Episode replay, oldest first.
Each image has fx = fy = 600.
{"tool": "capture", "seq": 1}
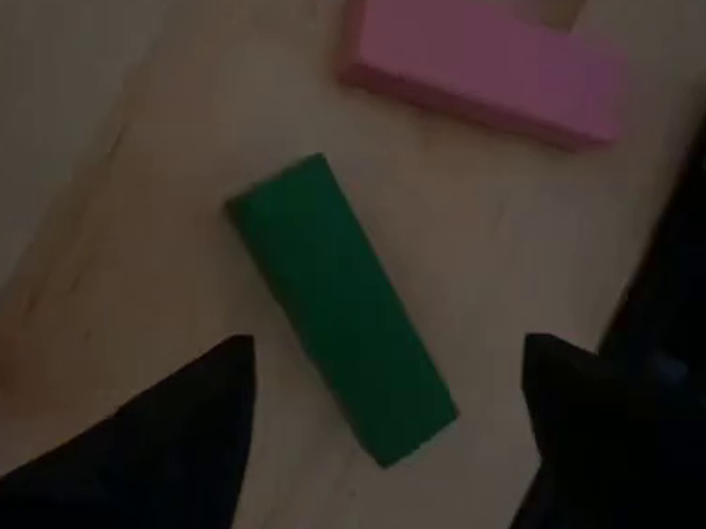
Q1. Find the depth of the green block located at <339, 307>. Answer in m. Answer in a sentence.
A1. Its depth is about 0.139 meters.

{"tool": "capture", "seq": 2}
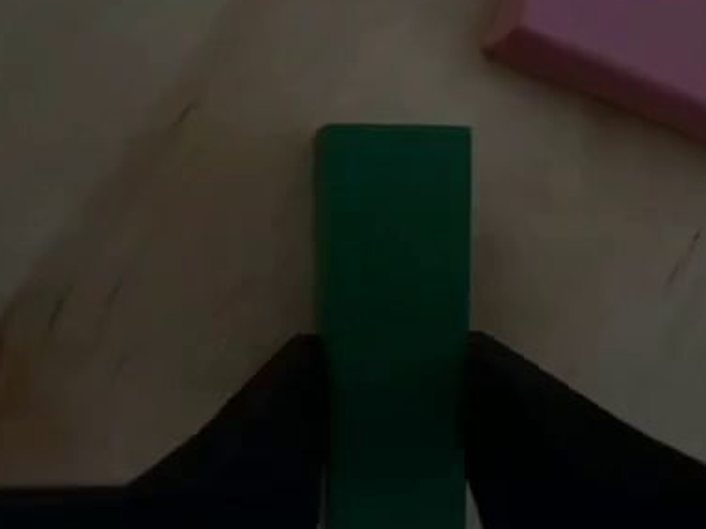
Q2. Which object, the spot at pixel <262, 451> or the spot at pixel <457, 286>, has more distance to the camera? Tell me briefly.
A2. The spot at pixel <457, 286>, by depth.

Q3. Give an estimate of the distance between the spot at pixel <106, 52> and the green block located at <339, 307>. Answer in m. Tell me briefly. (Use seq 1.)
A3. Somewhere around 0.078 meters.

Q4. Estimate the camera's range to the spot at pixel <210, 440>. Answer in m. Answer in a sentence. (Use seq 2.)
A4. It's roughly 0.066 meters from the lens.

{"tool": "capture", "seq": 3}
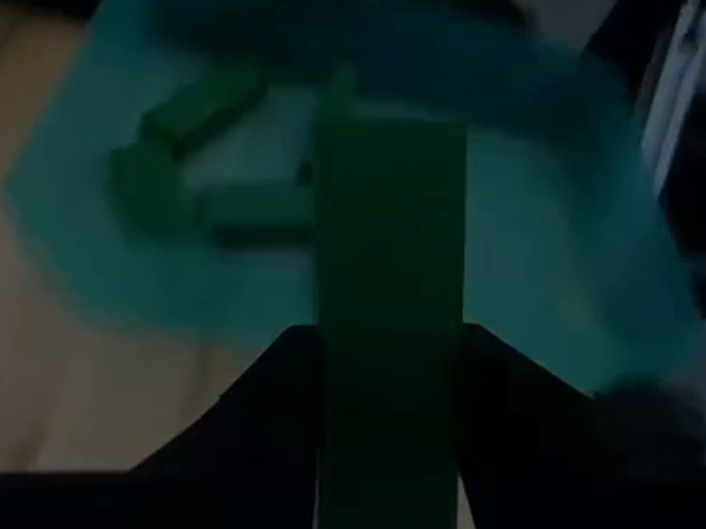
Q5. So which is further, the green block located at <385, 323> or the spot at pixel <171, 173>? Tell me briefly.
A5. Farther: the spot at pixel <171, 173>

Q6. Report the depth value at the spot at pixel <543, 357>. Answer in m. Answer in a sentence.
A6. The camera is 0.272 meters from the spot at pixel <543, 357>.

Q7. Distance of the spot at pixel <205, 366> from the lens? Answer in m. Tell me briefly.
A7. Around 0.241 meters.

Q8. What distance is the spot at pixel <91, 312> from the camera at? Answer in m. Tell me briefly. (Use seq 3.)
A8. Estimated at 0.241 meters.

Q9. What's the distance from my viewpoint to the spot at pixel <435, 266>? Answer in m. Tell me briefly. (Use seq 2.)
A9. Roughly 0.089 meters.

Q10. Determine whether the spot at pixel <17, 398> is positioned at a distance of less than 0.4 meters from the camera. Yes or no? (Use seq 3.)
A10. Yes.

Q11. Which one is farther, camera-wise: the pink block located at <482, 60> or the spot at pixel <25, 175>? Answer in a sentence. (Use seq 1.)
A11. That's the pink block located at <482, 60>.

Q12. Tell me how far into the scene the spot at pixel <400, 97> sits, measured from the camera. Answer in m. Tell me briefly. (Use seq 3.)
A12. 0.347 meters from the camera.

